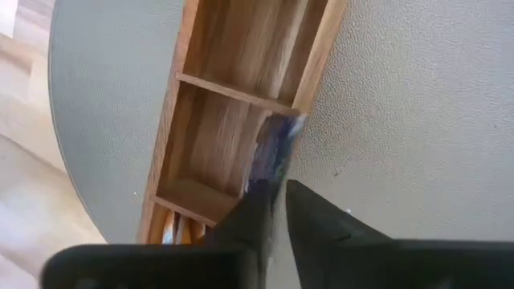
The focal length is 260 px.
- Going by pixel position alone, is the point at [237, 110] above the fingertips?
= yes
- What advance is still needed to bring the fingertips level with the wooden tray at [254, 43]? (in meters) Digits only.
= 0.089
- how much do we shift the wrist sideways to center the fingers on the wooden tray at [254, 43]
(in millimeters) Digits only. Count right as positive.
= -11
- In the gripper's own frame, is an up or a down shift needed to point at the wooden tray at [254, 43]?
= up
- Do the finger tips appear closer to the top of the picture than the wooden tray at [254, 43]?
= no
